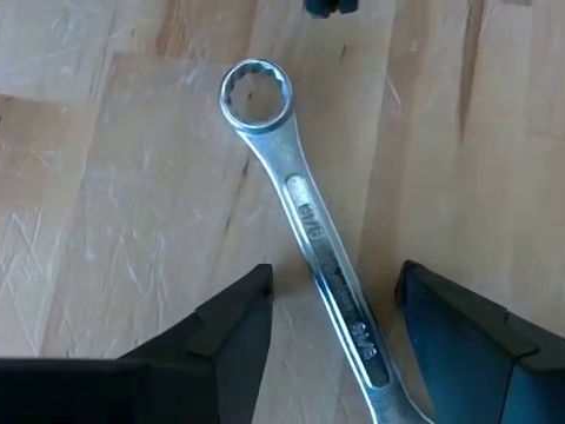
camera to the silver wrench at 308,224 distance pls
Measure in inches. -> About 4.2 inches
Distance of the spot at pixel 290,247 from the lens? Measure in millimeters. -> About 108 millimeters
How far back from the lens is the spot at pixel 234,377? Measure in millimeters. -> About 66 millimeters
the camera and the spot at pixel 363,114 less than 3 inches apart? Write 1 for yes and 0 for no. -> 0
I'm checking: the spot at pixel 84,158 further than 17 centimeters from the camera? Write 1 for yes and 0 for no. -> 0
